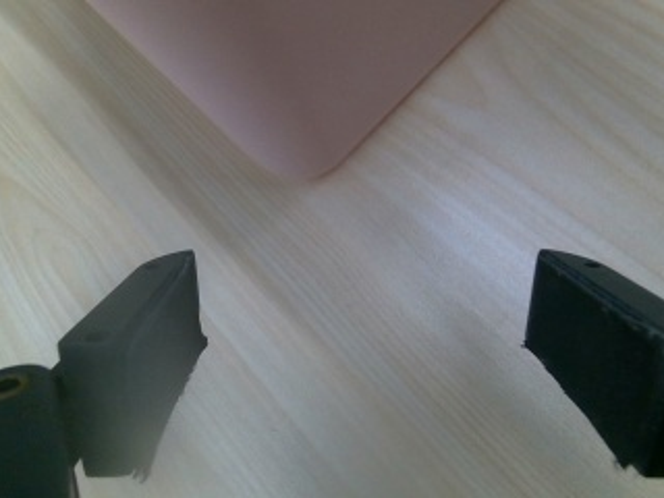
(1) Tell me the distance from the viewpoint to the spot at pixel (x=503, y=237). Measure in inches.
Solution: 6.2
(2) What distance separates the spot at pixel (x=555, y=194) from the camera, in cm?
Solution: 15.8
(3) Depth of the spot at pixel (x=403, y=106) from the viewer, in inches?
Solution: 6.9
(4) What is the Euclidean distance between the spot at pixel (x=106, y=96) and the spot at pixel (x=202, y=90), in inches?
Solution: 1.9
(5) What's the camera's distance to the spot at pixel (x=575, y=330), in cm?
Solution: 8.4
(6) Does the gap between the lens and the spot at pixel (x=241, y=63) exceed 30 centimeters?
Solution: no
